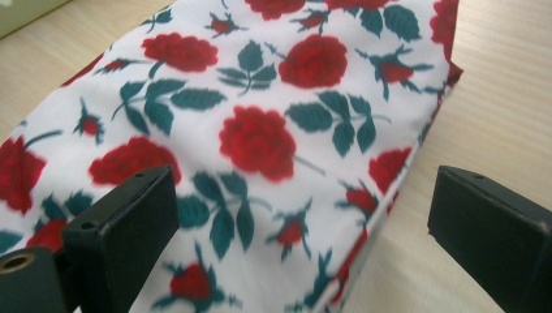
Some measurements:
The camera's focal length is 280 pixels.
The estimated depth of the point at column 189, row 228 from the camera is 0.110 m.
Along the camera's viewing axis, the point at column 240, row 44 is 0.151 m out.
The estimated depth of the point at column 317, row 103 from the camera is 0.132 m.
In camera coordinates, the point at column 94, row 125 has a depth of 0.128 m.
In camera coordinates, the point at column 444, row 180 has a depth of 0.083 m.
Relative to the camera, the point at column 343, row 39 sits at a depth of 0.148 m.
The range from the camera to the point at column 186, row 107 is 0.124 m.
